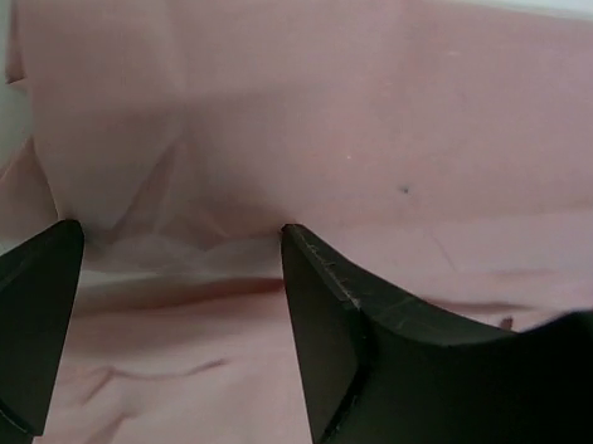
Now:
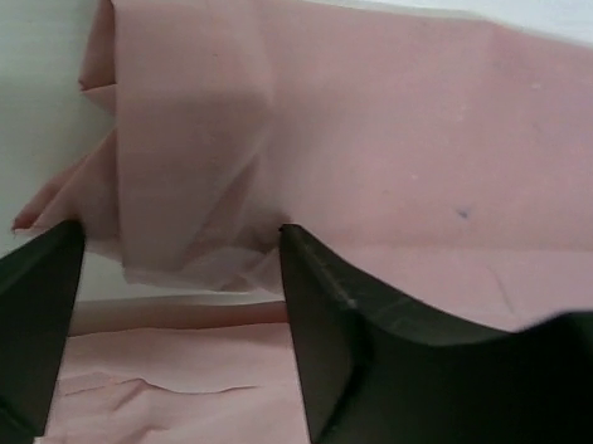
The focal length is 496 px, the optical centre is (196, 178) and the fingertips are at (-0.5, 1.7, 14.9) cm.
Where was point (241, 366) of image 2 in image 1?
[207, 344]
